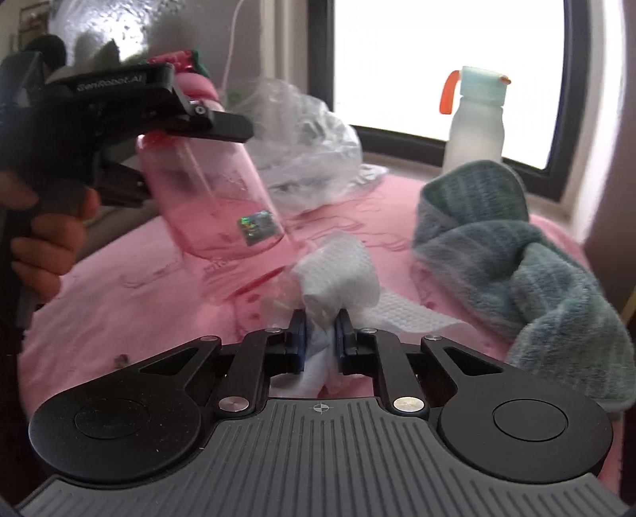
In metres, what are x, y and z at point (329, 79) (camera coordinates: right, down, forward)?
(0.011, -0.376, 0.539)

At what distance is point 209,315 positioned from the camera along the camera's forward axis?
0.580ft

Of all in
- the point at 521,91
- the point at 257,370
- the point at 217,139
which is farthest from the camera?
the point at 521,91

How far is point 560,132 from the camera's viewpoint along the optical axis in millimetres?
307

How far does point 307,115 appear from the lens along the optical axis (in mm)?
326

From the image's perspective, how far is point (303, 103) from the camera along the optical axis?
0.328 metres

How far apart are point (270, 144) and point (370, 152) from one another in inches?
10.15

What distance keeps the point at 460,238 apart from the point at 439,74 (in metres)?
0.406

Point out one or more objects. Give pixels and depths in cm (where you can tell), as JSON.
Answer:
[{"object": "crumpled clear plastic bag", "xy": [306, 139]}, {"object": "crumpled white paper towel", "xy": [342, 271], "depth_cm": 12.4}, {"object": "bunched teal cloth", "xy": [517, 259], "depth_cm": 17.1}, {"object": "pink bedcover", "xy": [139, 298], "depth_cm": 18.1}, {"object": "frosted white bottle", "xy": [475, 127], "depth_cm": 24.6}]

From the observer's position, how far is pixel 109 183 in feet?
0.501

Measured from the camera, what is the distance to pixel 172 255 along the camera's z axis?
23.4 cm

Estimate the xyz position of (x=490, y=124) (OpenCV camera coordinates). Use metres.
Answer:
(0.163, -0.132, 0.237)

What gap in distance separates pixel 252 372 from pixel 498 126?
0.297m

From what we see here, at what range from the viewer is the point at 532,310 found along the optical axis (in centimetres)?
13.8

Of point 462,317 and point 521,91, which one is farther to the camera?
point 521,91

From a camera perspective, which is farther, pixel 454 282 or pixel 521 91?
pixel 521 91

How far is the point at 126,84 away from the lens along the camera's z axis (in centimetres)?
10.1
